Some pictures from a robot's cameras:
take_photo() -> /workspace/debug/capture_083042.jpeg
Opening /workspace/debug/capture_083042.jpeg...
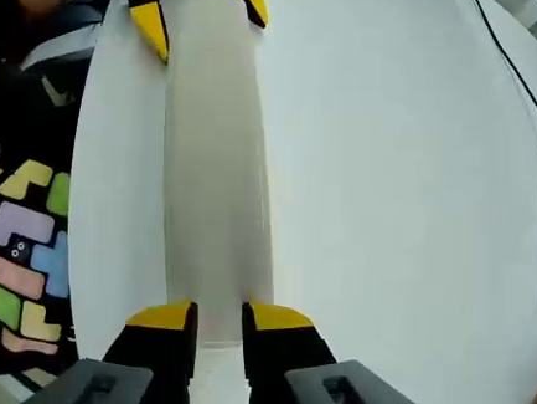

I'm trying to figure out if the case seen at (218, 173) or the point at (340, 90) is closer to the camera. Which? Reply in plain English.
The case seen at (218, 173), by the look of it.
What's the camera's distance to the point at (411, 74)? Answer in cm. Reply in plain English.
Looks like 19.7 cm.
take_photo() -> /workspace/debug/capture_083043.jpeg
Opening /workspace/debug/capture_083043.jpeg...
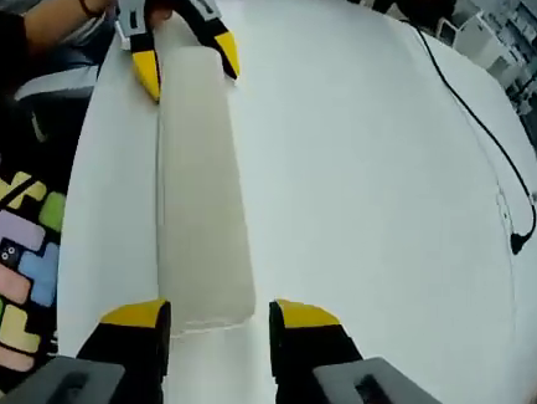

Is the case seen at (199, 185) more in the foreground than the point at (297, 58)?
Yes.
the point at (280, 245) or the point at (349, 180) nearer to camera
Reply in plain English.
Pretty sure it's the point at (280, 245).
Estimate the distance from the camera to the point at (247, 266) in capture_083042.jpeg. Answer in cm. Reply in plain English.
About 12.8 cm from the camera.
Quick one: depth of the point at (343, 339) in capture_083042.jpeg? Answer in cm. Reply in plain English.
About 16.0 cm from the camera.
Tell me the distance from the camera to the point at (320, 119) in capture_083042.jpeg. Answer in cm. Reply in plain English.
Depth: 17.6 cm.
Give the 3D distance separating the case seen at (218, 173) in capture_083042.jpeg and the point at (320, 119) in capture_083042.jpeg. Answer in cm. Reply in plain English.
Roughly 8.7 cm in a straight line.
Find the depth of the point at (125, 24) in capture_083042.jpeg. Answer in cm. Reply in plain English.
I'd estimate 16.7 cm.
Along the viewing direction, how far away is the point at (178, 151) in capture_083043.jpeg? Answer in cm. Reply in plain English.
17.2 cm.
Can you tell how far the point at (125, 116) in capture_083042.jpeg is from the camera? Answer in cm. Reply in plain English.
The camera is 15.8 cm from the point at (125, 116) in capture_083042.jpeg.
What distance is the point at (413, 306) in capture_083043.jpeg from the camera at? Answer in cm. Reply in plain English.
That's 20.8 cm.
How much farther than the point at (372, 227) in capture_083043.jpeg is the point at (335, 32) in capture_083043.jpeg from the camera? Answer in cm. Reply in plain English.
My estimate is 11.4 cm.
